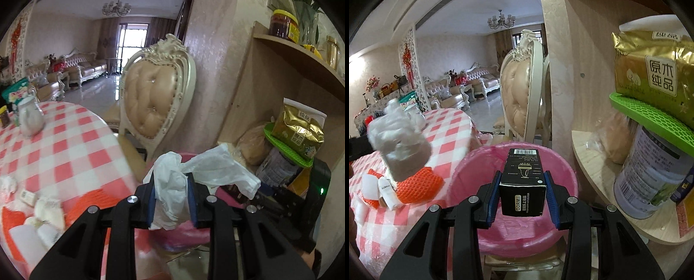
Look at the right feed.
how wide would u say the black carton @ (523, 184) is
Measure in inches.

1.4in.

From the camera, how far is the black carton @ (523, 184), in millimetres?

97mm.

